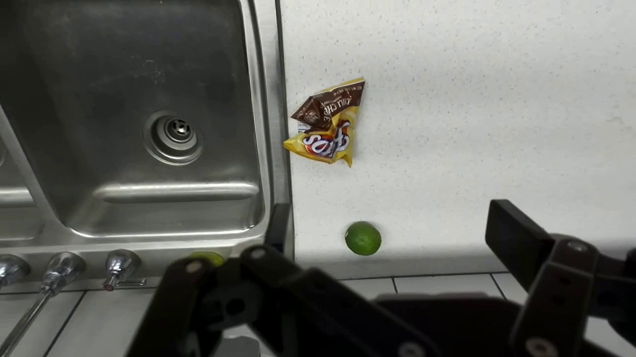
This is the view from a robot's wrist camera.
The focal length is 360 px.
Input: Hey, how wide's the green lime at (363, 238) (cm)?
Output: 6.7 centimetres
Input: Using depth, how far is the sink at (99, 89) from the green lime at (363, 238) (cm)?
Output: 53.5 centimetres
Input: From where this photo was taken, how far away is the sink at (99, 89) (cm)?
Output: 63.9 centimetres
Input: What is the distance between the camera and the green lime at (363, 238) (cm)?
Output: 64.3 centimetres
